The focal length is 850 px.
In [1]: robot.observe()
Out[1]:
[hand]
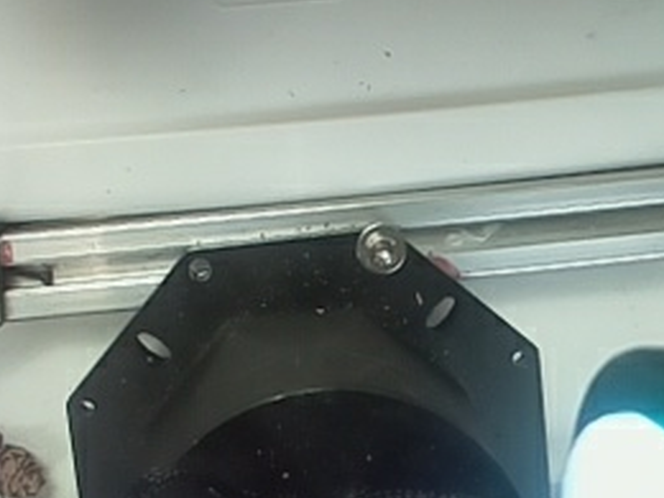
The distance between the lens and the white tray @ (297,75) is twenty-nine centimetres.
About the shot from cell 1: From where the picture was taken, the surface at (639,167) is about thirty-one centimetres away.
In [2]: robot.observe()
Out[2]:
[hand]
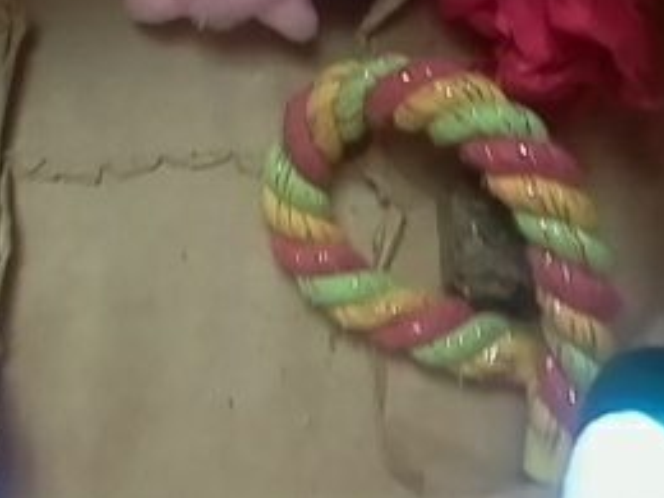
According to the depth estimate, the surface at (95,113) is twenty-three centimetres from the camera.
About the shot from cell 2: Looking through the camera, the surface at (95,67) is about twenty-three centimetres away.
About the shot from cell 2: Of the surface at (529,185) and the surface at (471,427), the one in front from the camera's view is the surface at (529,185).
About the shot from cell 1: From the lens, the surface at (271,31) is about twenty-nine centimetres away.
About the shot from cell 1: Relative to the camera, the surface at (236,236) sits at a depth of thirty centimetres.
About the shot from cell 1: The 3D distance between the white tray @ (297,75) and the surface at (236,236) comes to six centimetres.
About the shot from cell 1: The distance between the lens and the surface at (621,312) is thirty-two centimetres.
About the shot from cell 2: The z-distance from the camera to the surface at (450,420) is twenty-four centimetres.
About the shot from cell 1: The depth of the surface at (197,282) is twenty-nine centimetres.
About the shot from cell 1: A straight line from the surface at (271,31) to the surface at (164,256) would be nine centimetres long.
